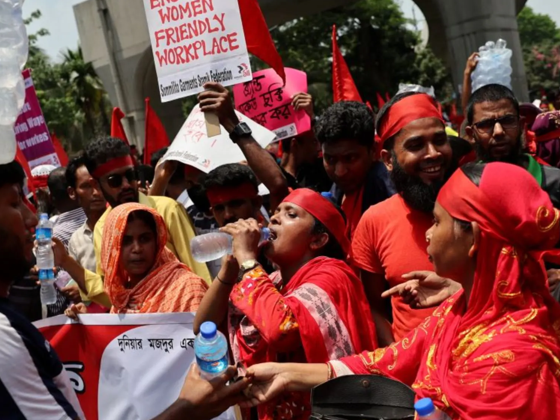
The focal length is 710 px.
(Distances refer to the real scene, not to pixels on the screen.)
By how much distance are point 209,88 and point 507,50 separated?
3.08 meters

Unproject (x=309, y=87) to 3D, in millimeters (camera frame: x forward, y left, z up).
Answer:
(34248, -1416, 5886)

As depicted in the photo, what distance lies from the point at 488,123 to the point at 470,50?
42.4 ft

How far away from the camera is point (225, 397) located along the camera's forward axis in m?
2.07

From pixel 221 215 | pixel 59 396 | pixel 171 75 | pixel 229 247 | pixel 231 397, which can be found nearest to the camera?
pixel 59 396

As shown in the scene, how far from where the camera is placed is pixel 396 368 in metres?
2.40

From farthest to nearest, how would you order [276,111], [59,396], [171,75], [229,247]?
1. [276,111]
2. [171,75]
3. [229,247]
4. [59,396]

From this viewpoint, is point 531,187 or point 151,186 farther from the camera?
point 151,186

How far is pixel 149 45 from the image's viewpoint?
19.1m

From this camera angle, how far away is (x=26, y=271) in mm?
2008

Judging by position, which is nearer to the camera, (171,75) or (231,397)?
(231,397)

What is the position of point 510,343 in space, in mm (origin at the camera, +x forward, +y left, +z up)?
(1858, -605, -350)

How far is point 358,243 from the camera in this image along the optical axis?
3.25 meters

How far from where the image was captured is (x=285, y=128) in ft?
17.3

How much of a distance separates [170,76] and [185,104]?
107ft

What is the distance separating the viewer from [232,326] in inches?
115

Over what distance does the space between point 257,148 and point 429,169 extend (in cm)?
105

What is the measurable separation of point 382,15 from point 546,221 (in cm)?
3692

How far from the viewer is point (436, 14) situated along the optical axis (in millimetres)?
20283

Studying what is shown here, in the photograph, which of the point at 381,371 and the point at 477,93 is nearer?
the point at 381,371

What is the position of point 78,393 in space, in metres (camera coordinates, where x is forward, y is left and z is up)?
(3.48, 1.00, -0.91)

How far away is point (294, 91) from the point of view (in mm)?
5382

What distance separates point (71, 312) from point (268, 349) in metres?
1.26
